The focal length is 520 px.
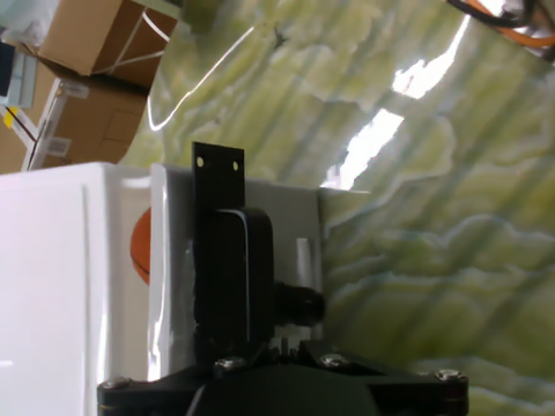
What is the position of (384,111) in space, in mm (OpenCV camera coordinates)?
(81, -73, 392)

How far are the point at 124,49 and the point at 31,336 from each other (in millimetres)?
1464

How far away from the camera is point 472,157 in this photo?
1.156ft

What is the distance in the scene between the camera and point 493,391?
33.9cm

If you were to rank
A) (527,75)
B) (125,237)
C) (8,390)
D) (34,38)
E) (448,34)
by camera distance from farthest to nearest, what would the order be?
(34,38) > (448,34) > (527,75) > (8,390) > (125,237)

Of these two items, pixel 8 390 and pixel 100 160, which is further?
pixel 100 160

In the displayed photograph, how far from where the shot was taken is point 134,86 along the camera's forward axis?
5.642 feet

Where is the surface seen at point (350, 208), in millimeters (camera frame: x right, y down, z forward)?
(58, 0, 407)

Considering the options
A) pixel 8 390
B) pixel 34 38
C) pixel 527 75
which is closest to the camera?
pixel 8 390

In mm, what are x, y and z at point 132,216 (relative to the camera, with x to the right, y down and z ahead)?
(-76, 4, 275)

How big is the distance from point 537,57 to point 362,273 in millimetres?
191

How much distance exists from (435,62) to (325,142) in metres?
0.104

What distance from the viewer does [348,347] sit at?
40.4 cm

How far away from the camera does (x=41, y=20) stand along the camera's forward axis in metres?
1.483

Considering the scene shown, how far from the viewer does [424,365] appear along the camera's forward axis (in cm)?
36.7

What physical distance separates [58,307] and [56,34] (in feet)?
4.579

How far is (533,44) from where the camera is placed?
331 mm

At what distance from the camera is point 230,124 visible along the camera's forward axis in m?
0.486

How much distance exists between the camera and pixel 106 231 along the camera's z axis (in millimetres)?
266

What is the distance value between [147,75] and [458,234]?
1554 millimetres

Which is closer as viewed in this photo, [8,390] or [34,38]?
[8,390]

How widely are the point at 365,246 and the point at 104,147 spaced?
57.05 inches

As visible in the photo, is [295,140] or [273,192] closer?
[273,192]
